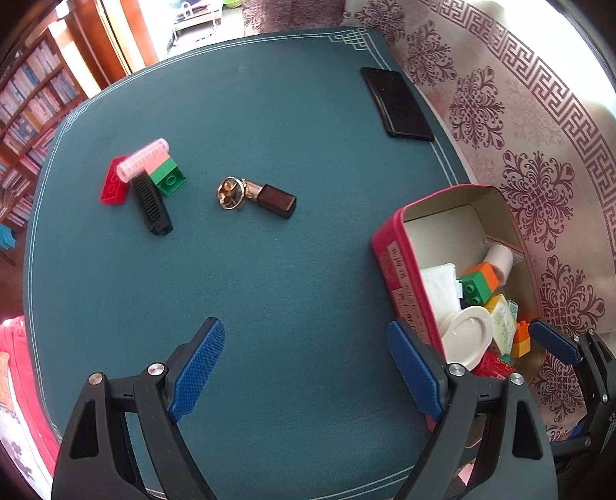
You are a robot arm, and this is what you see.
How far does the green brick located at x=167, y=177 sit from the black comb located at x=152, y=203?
33 millimeters.
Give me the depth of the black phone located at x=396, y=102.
268 millimeters.
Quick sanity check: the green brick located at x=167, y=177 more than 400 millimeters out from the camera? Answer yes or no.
No.
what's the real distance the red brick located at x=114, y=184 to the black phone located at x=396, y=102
400 millimeters.
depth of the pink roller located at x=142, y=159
204 millimeters.
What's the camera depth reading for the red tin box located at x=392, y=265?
194 millimeters.
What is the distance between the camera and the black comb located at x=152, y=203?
213 millimeters.
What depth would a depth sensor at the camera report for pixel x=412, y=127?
258 millimeters.
